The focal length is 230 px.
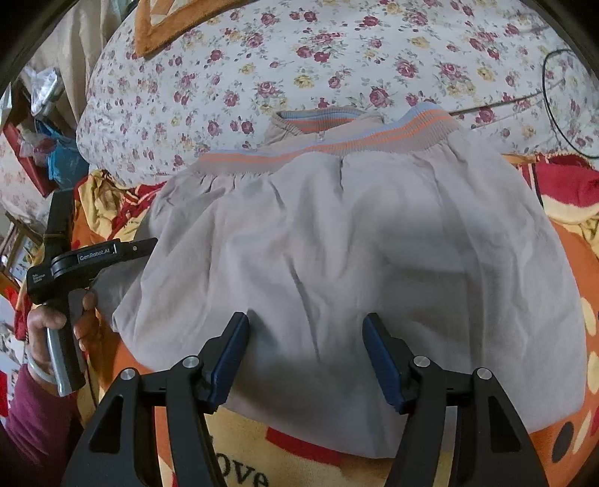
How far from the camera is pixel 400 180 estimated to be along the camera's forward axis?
0.488 feet

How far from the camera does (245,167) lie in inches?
9.90

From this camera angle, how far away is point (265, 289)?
0.414ft

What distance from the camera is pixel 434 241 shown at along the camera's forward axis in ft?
0.371

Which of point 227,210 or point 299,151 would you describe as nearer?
point 227,210

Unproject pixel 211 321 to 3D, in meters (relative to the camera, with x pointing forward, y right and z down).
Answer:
(0.128, -0.056, 0.039)

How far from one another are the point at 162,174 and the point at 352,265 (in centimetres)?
46.5

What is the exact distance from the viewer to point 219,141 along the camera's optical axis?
1.069ft

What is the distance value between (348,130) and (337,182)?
0.114 meters

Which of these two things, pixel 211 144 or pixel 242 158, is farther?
pixel 211 144

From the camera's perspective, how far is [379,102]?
23.1 cm

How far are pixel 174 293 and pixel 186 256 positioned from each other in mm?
28

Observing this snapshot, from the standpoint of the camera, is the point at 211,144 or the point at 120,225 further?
the point at 120,225

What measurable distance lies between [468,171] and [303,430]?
0.208 metres

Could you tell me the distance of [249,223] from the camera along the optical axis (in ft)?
0.508

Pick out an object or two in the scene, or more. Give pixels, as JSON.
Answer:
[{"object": "bed", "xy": [337, 56]}]

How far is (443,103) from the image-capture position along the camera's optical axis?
200 mm

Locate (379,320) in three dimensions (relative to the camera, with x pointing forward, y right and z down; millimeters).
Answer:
(102, 35, 30)
